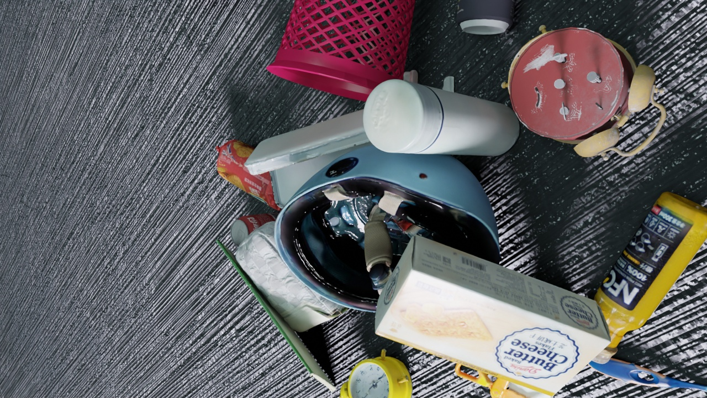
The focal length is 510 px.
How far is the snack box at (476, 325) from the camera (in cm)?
52.0
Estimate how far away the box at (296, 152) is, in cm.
72.6
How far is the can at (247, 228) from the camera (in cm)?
83.1
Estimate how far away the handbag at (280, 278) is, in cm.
75.7
